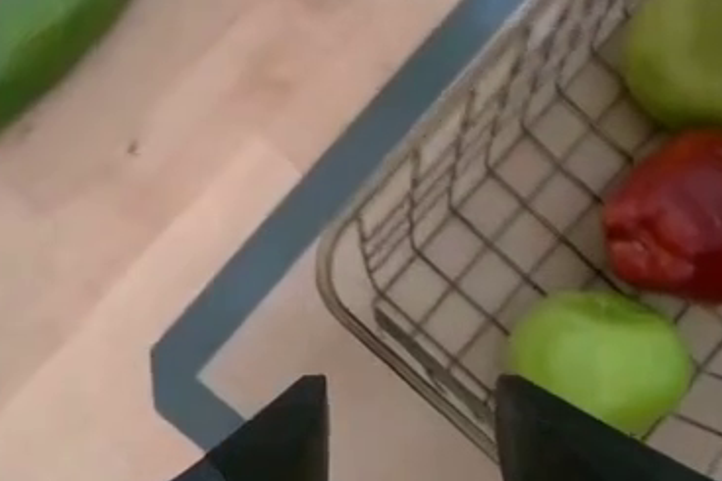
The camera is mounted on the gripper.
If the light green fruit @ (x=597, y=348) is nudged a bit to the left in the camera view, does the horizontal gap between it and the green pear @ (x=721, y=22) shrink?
no
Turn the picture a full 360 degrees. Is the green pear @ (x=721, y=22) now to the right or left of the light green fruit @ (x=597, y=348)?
right
